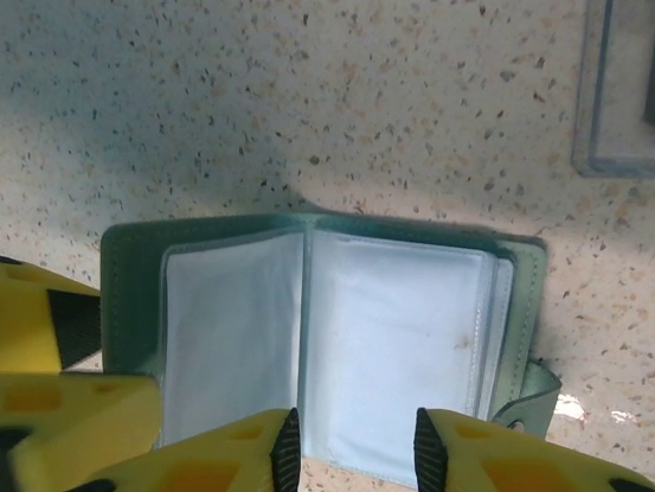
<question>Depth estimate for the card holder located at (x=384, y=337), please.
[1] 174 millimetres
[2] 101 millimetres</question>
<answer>[1] 174 millimetres</answer>
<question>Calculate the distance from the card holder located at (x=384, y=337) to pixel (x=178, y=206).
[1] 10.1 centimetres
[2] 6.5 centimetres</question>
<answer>[1] 10.1 centimetres</answer>
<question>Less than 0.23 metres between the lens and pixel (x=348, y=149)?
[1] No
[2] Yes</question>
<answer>[2] Yes</answer>
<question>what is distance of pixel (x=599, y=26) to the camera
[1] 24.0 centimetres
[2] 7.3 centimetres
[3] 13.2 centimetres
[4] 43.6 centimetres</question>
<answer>[3] 13.2 centimetres</answer>
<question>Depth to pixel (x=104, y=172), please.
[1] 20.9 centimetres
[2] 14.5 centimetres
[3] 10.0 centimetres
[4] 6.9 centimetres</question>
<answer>[1] 20.9 centimetres</answer>
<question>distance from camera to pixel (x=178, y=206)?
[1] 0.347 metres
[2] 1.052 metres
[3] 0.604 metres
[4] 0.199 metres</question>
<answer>[4] 0.199 metres</answer>
